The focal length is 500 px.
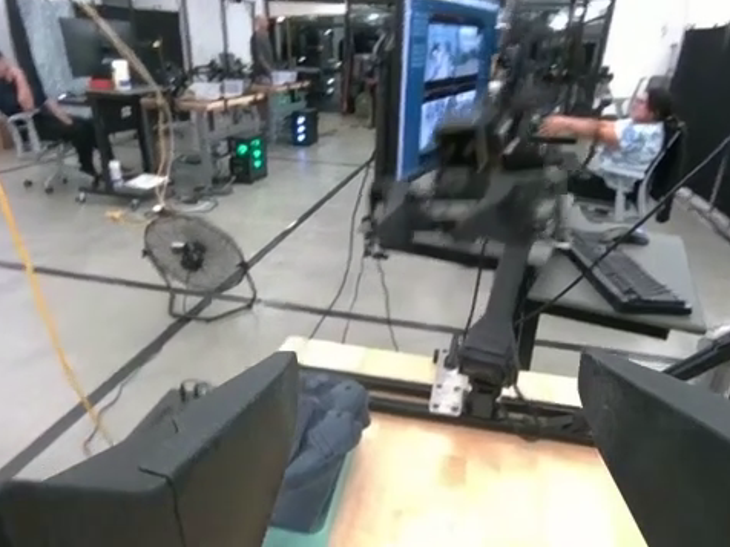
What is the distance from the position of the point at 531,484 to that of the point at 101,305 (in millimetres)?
2831

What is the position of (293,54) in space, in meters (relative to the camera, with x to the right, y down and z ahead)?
(-0.829, -2.568, 5.869)

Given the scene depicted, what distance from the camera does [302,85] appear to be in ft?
19.782

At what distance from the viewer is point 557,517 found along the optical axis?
635mm

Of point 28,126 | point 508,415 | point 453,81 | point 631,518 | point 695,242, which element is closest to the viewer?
point 631,518

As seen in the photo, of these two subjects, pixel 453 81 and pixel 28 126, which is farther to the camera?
pixel 28 126

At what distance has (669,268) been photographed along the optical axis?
3.905 feet

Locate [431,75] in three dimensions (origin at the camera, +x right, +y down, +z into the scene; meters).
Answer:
(0.156, -0.460, 1.152)

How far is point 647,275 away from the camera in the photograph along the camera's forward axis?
1.121 metres

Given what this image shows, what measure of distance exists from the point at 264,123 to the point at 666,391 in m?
6.065

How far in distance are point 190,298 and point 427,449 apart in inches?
100.44

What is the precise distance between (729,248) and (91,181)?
18.970 ft

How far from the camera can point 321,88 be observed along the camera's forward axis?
612.0 cm

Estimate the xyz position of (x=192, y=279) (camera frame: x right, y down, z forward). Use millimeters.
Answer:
(-964, 35, 2826)

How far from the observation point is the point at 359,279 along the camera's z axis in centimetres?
331.5

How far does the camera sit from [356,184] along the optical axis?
5.326 meters

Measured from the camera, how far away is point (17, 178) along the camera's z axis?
199.40 inches

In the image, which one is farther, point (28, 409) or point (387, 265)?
point (387, 265)

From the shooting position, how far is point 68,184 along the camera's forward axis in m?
4.859

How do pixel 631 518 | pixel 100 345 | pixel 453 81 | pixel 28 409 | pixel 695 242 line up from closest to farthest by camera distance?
pixel 631 518, pixel 453 81, pixel 28 409, pixel 100 345, pixel 695 242

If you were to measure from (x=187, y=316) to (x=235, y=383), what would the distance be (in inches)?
114.45

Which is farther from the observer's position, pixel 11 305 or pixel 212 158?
pixel 212 158

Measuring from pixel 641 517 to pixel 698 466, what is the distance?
2.0 cm
